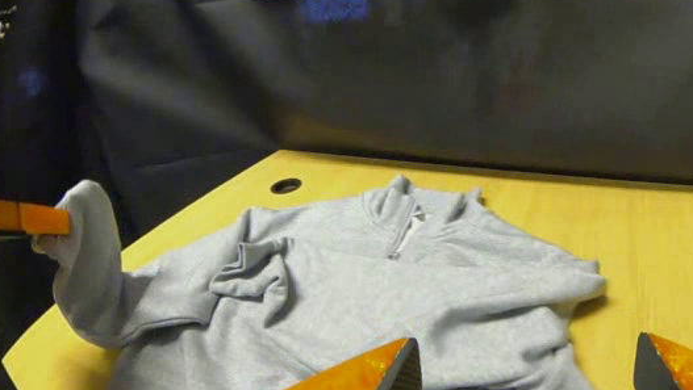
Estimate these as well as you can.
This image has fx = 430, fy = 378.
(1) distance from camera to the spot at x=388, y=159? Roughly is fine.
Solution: approx. 29 inches
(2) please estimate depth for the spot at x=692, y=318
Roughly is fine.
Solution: approx. 11 inches
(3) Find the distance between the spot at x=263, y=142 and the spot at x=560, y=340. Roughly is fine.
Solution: approx. 27 inches
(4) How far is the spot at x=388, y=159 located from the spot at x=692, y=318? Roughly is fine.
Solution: approx. 22 inches
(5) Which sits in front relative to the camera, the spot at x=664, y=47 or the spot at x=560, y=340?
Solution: the spot at x=560, y=340
